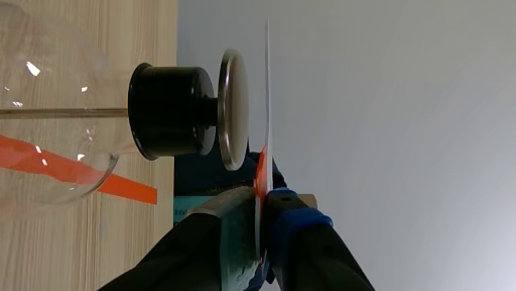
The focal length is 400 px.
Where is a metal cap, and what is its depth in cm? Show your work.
Location: (234, 89)
Edge pixels: (232, 51), (232, 170)
Span in pixels = 170 - 51 = 119 px
Physical span ≈ 4.7 cm
Distance from the camera = focal length × physical span / span in pixels = 400 × 4.7 / 119 = 15.8 cm
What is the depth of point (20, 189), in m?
0.253
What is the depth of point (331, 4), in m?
0.980
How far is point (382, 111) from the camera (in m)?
1.136
